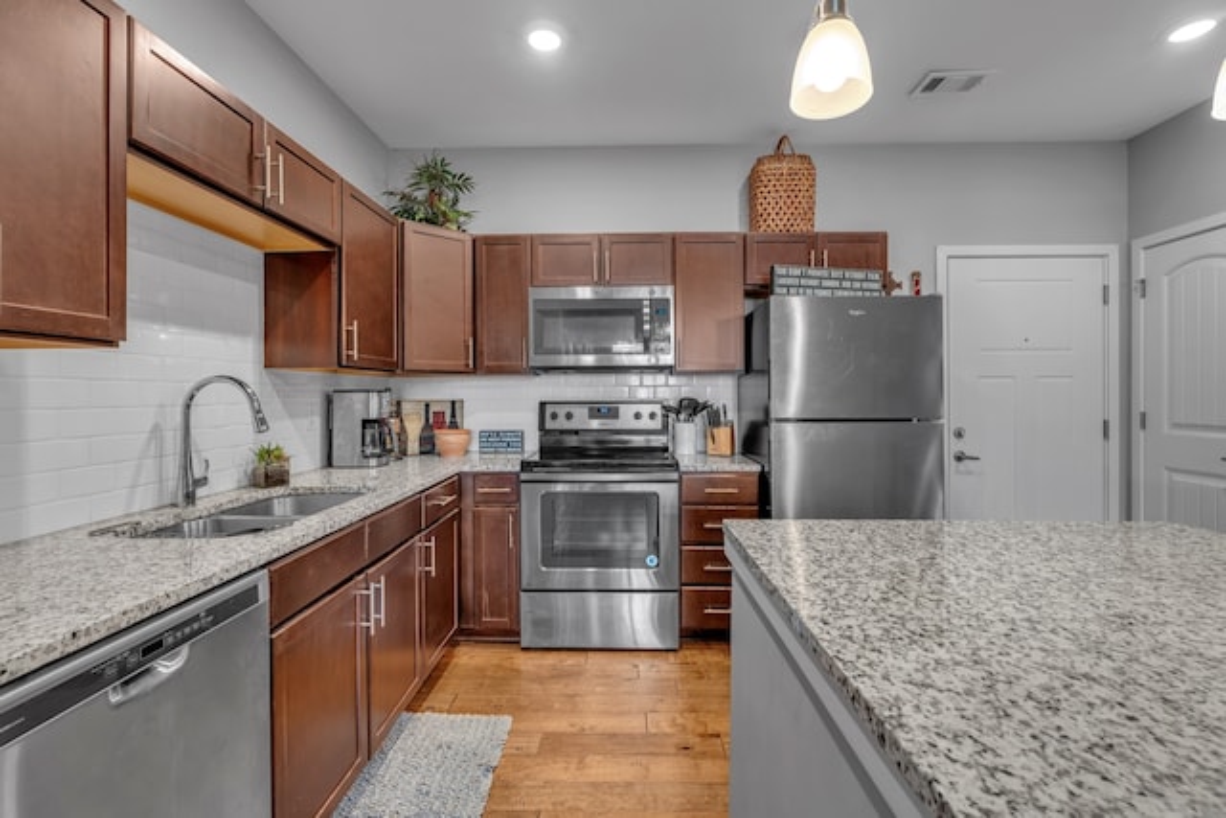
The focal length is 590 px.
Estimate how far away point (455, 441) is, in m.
3.33
